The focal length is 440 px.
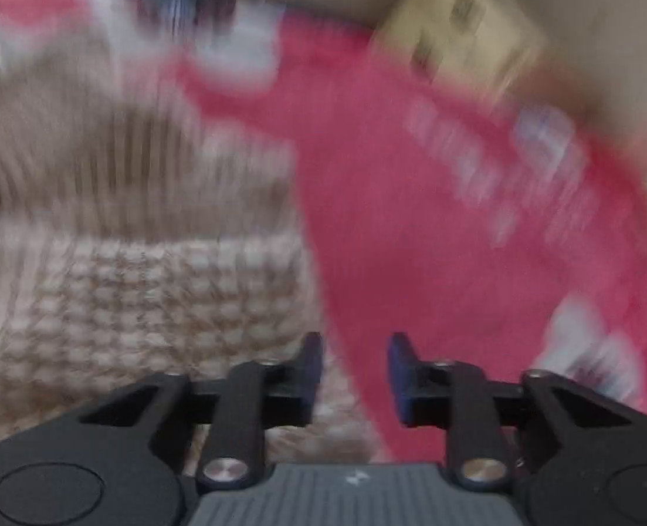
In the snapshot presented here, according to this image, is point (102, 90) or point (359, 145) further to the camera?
point (359, 145)

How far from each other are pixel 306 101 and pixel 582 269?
1.266 feet

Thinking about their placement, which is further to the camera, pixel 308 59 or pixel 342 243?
pixel 308 59

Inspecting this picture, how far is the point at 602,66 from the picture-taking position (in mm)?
995

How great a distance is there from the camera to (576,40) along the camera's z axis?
1069 millimetres

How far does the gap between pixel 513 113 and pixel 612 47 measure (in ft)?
2.48

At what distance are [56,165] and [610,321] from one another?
1.881ft

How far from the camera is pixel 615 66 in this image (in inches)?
37.73

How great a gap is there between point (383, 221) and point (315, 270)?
84mm

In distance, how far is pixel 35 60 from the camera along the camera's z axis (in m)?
0.21

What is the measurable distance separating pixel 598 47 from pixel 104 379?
55.77 inches

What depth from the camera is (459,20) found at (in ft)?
3.24

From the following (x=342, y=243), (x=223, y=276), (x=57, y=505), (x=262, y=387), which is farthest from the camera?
(x=342, y=243)

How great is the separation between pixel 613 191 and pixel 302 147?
68.0cm

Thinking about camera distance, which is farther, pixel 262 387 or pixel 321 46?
pixel 321 46

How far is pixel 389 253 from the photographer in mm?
328

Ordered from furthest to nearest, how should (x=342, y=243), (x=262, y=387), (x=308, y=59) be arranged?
(x=308, y=59), (x=342, y=243), (x=262, y=387)

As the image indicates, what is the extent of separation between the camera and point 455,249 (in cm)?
36.9

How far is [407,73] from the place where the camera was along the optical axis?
0.49m

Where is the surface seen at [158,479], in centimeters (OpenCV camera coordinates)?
(-2.6, 3.3, 5.8)

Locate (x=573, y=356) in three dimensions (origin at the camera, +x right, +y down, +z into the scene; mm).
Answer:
(249, 98, 380)

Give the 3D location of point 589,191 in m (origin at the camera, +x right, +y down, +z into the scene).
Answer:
(0.441, -0.115, 0.622)

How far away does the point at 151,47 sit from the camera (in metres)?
0.31
